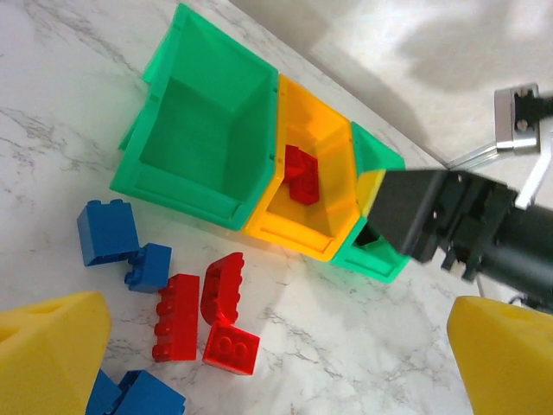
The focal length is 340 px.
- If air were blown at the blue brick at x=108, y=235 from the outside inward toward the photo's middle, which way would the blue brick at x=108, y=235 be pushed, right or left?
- right
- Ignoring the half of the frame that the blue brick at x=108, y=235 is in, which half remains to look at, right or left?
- right
